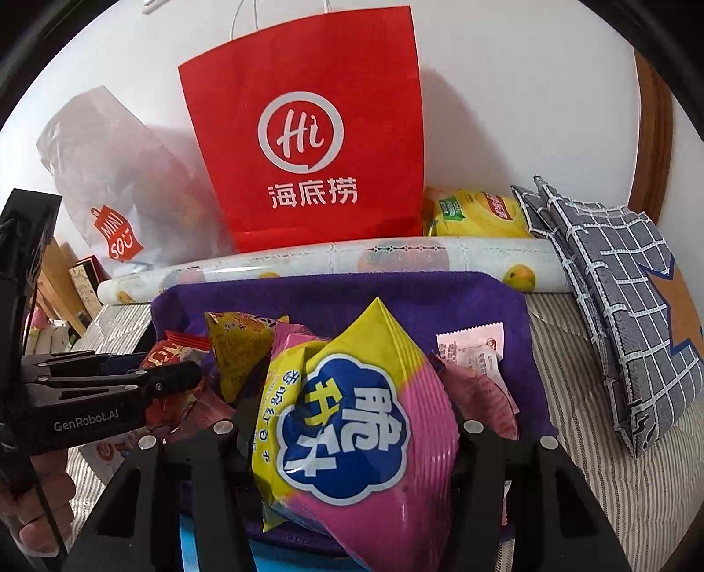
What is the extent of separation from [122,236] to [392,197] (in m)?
0.35

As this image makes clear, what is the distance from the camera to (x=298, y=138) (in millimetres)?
213

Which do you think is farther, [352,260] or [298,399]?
[352,260]

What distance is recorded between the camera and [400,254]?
237 millimetres

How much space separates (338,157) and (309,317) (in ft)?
0.49

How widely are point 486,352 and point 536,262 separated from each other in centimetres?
13.2

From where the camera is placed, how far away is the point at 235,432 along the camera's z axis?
0.254 feet

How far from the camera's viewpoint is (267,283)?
9.76 inches

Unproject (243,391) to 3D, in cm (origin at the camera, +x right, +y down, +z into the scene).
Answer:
(-8.2, 6.7, 19.5)

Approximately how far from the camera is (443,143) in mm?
303

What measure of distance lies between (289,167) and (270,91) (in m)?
0.08

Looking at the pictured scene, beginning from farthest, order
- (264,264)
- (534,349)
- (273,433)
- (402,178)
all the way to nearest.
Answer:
(264,264)
(402,178)
(534,349)
(273,433)

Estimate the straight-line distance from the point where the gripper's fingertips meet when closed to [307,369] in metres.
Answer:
0.05

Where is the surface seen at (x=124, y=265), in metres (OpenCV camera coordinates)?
(-0.322, -0.060, 0.291)

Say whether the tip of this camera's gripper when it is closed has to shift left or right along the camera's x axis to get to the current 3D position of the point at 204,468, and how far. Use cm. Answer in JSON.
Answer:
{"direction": "left", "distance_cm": 4.0}

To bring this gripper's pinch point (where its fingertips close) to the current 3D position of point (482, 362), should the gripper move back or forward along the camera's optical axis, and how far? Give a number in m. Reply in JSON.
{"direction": "forward", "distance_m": 0.035}

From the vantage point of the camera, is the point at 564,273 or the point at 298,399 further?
the point at 564,273

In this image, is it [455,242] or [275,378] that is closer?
[275,378]

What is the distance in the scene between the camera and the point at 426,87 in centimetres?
25.1

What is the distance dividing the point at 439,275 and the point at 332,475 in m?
0.20

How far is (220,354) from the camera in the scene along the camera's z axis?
17.5 centimetres

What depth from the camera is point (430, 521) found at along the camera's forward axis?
56 millimetres

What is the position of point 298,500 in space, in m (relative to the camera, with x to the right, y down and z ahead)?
(-0.013, 0.052, 0.058)

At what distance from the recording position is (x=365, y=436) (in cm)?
6.7

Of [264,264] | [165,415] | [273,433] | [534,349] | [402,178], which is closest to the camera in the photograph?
[273,433]

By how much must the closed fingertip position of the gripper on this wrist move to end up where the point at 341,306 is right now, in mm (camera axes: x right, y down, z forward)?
(-6, -36, 116)

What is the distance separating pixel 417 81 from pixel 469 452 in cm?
24.6
